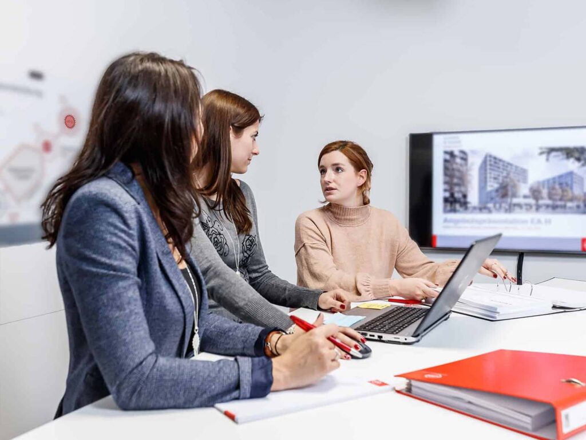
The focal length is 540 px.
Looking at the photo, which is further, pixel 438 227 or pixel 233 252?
pixel 438 227

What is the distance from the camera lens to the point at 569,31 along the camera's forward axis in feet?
10.1

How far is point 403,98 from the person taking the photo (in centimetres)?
341

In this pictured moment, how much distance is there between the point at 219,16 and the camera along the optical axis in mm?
3139

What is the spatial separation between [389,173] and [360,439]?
111 inches

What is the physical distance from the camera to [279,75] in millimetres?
3562

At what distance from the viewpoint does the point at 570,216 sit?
10.2ft

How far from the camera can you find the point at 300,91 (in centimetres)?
357

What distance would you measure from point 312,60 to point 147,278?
291 cm

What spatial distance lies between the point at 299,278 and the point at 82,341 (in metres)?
1.30

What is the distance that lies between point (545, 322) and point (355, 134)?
2.19 meters

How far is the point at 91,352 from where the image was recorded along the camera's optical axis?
90cm

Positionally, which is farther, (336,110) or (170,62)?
(336,110)

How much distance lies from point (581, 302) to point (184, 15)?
2.30 metres

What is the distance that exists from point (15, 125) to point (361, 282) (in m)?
1.34

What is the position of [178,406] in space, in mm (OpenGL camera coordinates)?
(-180, -293, -849)

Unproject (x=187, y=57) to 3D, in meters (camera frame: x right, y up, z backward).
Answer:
(-0.56, 0.86, -2.86)

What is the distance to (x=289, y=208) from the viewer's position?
11.8 ft

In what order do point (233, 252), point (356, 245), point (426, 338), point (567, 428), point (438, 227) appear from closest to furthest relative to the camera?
1. point (567, 428)
2. point (426, 338)
3. point (233, 252)
4. point (356, 245)
5. point (438, 227)

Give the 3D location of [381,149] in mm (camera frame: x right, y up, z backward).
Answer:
(569, 455, -3467)

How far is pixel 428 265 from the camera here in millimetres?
2297

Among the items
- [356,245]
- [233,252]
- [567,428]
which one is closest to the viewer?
[567,428]

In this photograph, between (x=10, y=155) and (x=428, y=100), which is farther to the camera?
(x=428, y=100)
